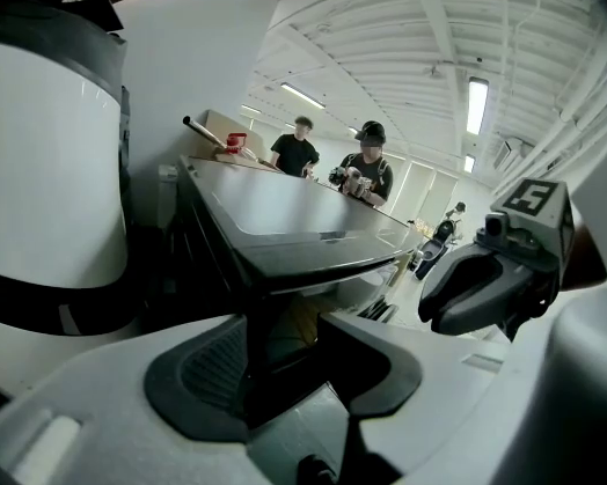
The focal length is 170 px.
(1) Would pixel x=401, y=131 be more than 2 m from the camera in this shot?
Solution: Yes.
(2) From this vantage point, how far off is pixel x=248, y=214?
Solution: 15 cm or so.
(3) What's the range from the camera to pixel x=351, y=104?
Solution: About 338 cm.
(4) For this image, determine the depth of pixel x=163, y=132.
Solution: About 90 cm from the camera.
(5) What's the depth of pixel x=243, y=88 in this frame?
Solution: 109 cm.
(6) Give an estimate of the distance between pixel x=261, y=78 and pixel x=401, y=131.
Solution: ~374 cm
